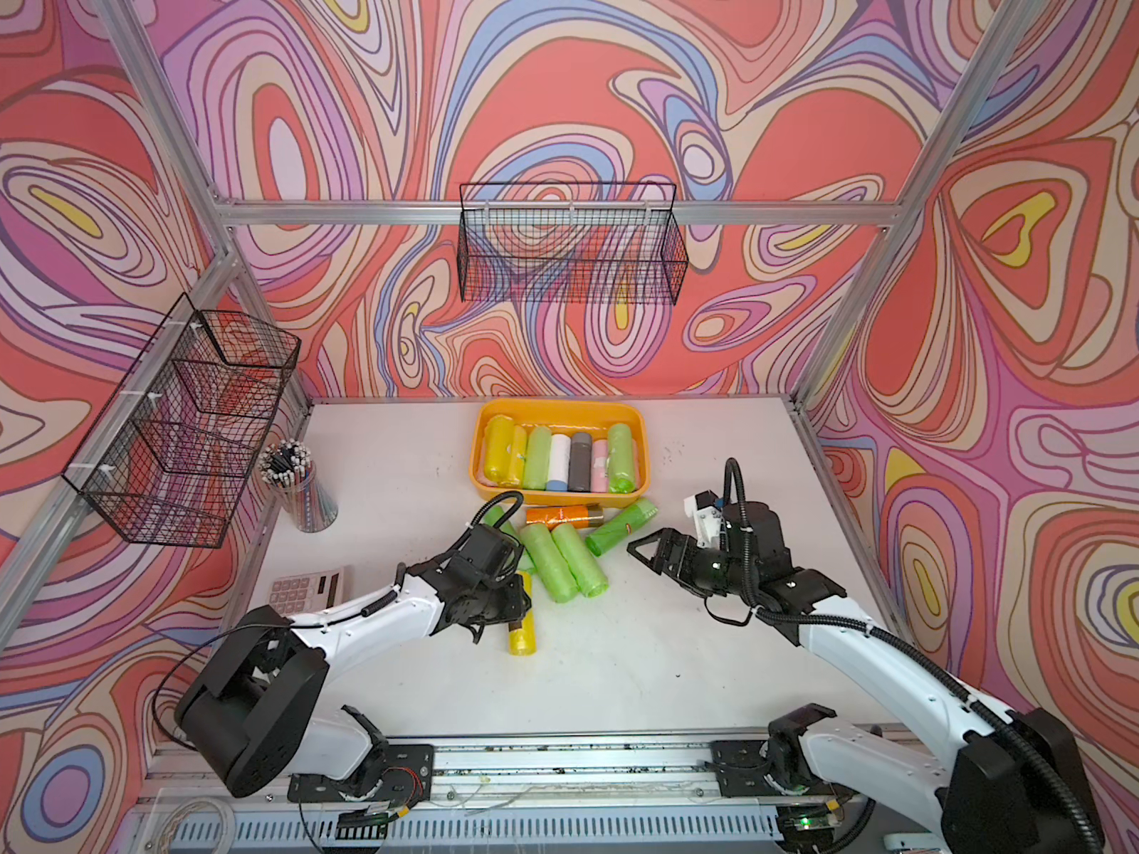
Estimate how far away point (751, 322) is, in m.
1.114
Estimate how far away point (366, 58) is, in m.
0.764
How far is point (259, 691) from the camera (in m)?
0.467
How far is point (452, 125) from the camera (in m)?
0.831
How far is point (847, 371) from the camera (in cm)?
109.8
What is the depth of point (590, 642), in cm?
86.7
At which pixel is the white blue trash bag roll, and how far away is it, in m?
(559, 477), 1.029 m
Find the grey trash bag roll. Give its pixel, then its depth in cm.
(581, 446), 108.9 cm
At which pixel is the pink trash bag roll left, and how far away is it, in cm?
(599, 447), 107.2 cm
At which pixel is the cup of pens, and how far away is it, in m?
(289, 472), 0.871 m
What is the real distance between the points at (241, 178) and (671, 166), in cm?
72.2
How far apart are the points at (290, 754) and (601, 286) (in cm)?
91.2
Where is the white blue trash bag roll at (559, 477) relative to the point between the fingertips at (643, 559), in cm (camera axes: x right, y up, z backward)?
-12.3, 11.9, -20.1
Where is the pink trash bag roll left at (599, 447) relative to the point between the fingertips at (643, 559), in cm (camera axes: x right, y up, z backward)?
-3.9, 17.7, -24.4
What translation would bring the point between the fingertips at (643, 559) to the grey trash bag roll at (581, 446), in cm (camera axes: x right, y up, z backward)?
-7.4, 18.0, -26.1
